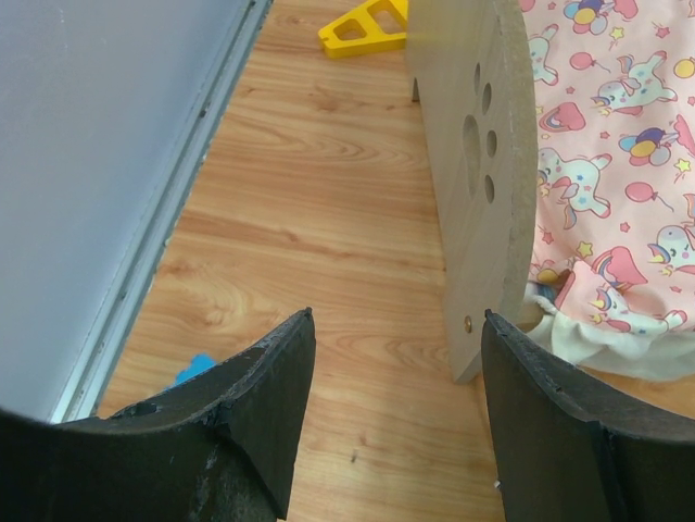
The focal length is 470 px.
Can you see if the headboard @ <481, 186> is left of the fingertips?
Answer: No
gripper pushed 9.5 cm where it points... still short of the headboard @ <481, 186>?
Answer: Yes
